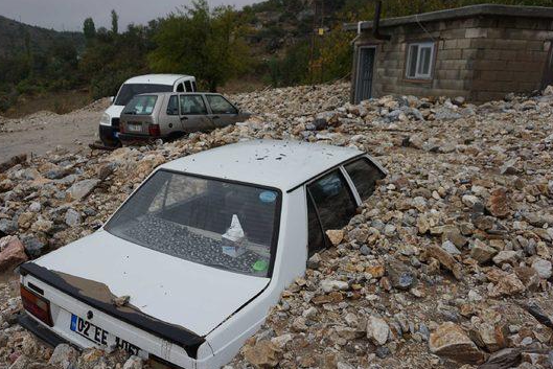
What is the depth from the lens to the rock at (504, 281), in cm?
304.7
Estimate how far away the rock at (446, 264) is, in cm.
324.0
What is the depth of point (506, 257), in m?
3.359
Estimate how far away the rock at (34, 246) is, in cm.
484.0
